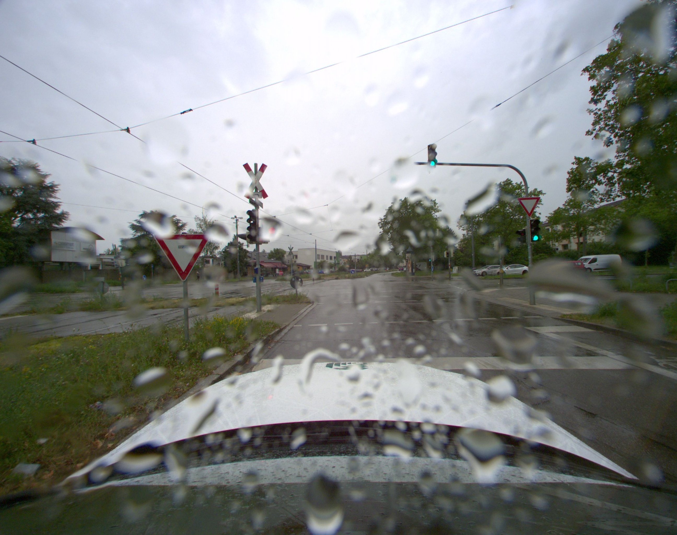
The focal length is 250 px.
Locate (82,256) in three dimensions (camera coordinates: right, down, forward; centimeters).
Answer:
(-4566, -171, 4438)

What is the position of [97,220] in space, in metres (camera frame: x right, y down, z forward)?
(-3.42, -0.62, 3.52)

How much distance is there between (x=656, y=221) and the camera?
3891cm

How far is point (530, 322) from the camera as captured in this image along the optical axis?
6.68 meters

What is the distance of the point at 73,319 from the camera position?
8.65 m

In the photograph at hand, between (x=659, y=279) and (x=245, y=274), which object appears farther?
(x=245, y=274)

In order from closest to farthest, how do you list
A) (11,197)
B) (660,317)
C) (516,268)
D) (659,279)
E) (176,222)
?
1. (660,317)
2. (659,279)
3. (516,268)
4. (11,197)
5. (176,222)

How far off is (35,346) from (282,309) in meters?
5.76

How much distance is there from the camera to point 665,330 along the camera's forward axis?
5.00 metres

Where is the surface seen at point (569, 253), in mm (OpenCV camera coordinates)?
(48572, -2652, 54336)

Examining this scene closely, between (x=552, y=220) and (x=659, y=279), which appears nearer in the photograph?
(x=659, y=279)

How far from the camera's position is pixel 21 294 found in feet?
73.1

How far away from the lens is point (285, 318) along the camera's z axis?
7.65 metres

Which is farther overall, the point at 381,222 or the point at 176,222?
the point at 176,222

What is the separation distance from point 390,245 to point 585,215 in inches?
1251

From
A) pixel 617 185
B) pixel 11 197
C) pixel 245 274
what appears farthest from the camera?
pixel 245 274

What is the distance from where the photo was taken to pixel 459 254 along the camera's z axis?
76730mm

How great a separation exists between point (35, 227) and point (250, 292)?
4620 centimetres

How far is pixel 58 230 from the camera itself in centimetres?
3959

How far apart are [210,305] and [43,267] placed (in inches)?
1956

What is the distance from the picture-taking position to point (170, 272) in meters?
47.4

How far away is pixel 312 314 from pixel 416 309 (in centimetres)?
364

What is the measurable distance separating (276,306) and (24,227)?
4882 centimetres
